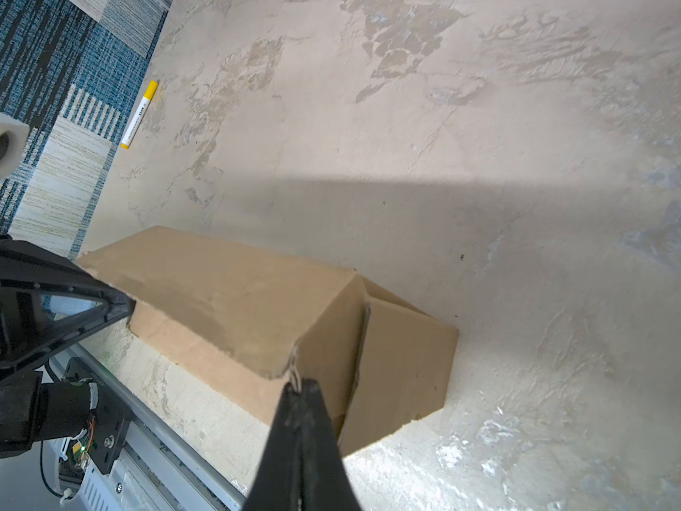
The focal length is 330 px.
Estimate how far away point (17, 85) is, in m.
0.617
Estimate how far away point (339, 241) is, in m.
0.309
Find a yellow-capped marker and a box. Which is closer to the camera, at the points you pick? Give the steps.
Yellow-capped marker: at (151, 88), depth ~ 65.6 cm
Box: at (244, 313), depth ~ 11.8 cm
Depths: 11.8 < 65.6
Closer: box
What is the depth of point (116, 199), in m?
0.619
